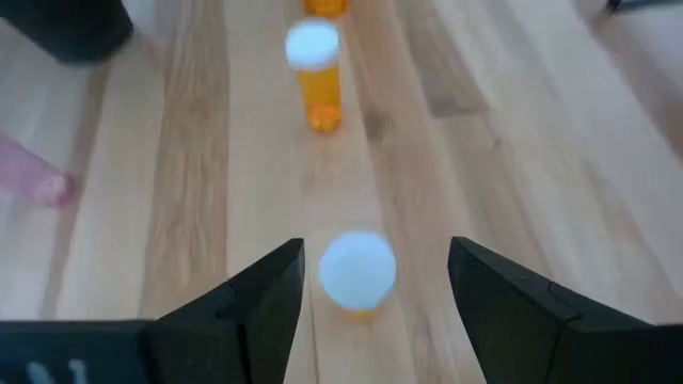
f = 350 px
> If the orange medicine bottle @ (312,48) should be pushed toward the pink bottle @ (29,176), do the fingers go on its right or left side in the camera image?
right
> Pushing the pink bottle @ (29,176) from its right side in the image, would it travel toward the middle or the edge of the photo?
the edge
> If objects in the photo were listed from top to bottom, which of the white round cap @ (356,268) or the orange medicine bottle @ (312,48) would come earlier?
the orange medicine bottle
